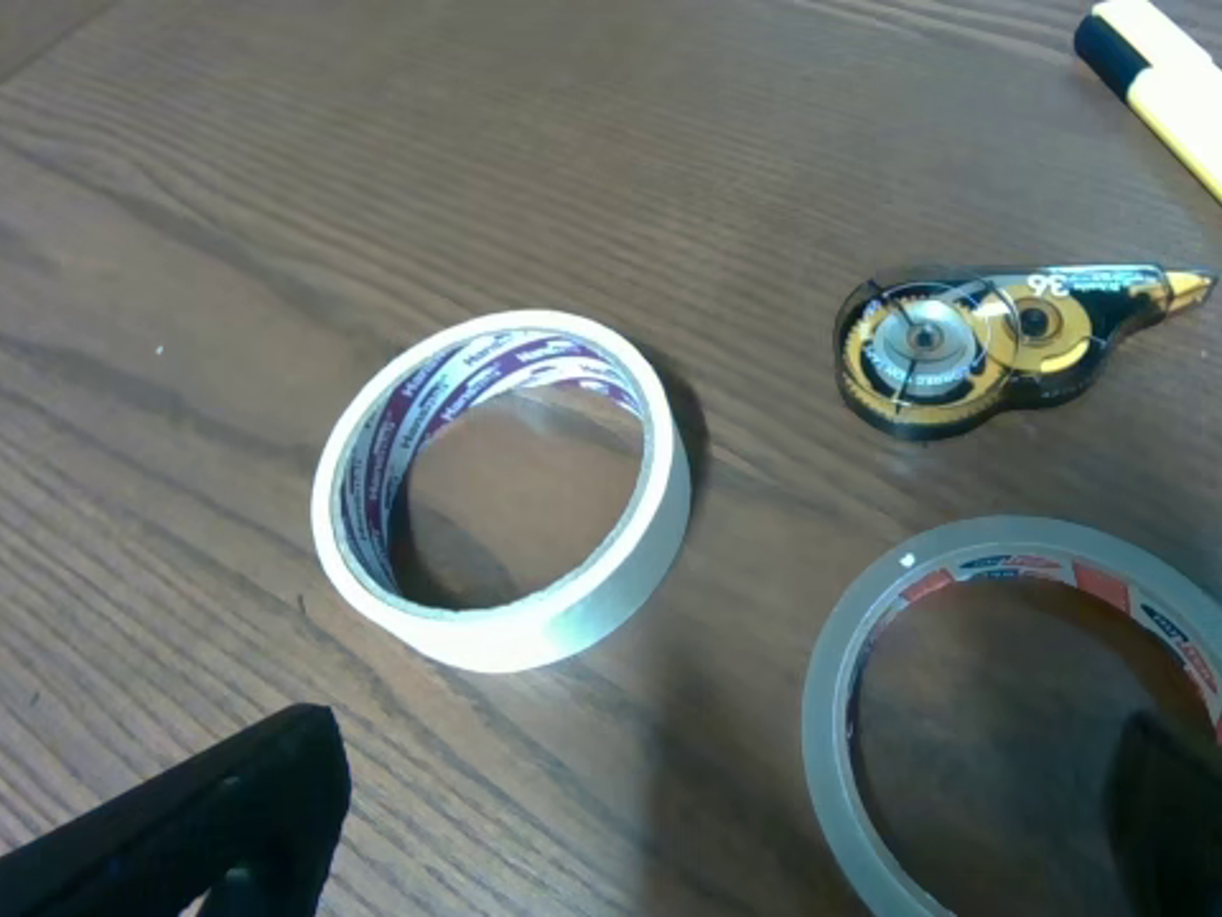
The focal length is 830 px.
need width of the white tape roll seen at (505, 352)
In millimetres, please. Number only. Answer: 87
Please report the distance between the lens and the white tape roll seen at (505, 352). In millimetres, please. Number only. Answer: 227
